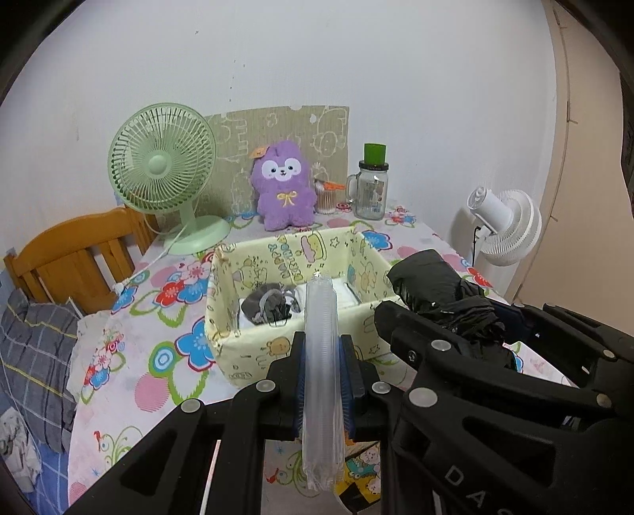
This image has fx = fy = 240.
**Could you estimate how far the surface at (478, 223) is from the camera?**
84.8 centimetres.

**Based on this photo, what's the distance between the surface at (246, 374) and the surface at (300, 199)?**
40.9 centimetres.

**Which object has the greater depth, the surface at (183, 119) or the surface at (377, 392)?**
The surface at (183, 119).

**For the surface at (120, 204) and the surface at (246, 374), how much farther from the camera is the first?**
27.7 centimetres.

